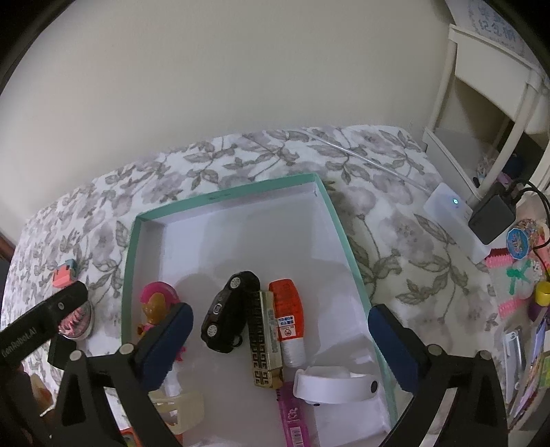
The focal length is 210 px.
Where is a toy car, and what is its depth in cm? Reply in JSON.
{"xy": [228, 311], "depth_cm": 16.0}
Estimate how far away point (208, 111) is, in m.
0.311
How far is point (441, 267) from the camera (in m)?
0.194
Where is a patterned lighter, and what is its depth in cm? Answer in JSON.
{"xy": [264, 338], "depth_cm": 15.1}
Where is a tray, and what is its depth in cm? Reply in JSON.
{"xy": [132, 240], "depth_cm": 20.8}
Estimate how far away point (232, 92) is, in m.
0.289
